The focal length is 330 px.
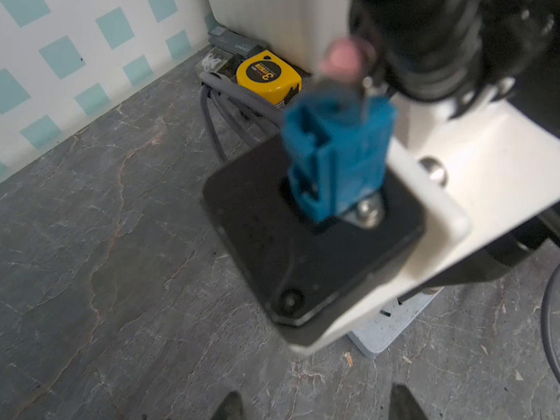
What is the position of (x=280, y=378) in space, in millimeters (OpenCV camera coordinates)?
(1, 105, 214)

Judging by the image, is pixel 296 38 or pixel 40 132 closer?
pixel 296 38

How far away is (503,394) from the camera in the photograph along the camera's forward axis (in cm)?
19.1

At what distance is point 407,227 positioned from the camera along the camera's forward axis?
53 mm

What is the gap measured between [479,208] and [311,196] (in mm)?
52

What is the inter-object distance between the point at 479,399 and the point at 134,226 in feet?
0.932

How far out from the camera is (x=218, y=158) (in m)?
0.313

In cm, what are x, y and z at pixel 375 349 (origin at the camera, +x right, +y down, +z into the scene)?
(5.9, 8.0, 19.1)

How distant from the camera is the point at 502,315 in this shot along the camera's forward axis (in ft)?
0.706

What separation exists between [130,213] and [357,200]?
0.280 m

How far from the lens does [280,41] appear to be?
35.1 centimetres

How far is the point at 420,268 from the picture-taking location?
64mm

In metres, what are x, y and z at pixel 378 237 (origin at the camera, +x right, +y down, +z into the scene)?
(0.017, 0.004, 0.053)

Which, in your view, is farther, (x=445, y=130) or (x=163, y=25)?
(x=163, y=25)

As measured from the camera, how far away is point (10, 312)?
261 millimetres

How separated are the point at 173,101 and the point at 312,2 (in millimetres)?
168

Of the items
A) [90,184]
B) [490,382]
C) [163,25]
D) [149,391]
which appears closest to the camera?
[490,382]

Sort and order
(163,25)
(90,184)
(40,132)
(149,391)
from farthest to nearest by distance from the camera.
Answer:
(163,25), (40,132), (90,184), (149,391)

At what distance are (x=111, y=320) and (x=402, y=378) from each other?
20.9 cm

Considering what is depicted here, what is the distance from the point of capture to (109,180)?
317mm

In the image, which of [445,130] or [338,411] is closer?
[445,130]

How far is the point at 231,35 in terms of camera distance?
0.377 m

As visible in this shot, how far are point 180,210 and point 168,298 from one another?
0.074 m
